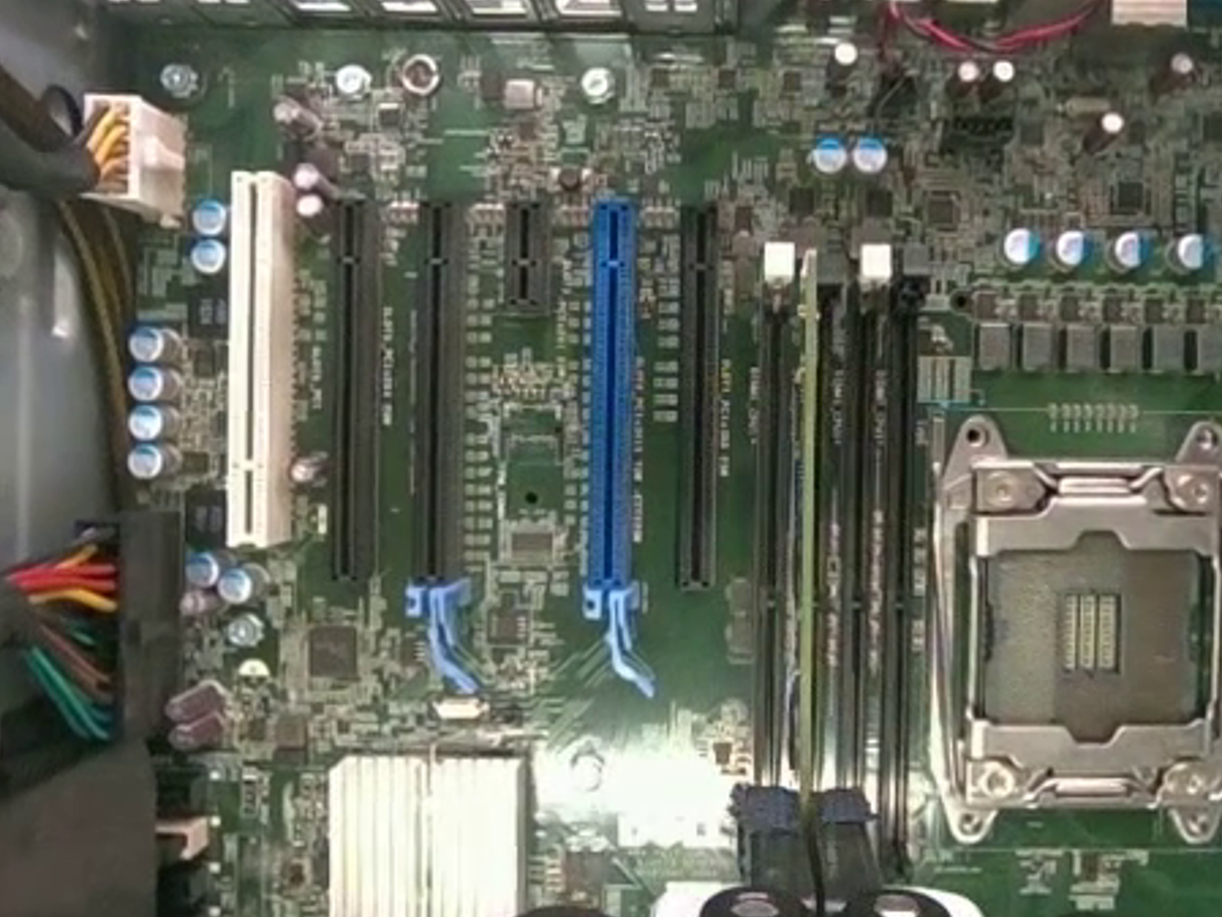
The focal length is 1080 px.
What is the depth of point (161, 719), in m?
0.247
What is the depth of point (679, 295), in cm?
25.8
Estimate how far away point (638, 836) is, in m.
0.260
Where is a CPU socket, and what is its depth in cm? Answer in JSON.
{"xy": [1092, 670], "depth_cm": 25.8}
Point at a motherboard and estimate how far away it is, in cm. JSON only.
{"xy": [845, 404], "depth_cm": 25.7}
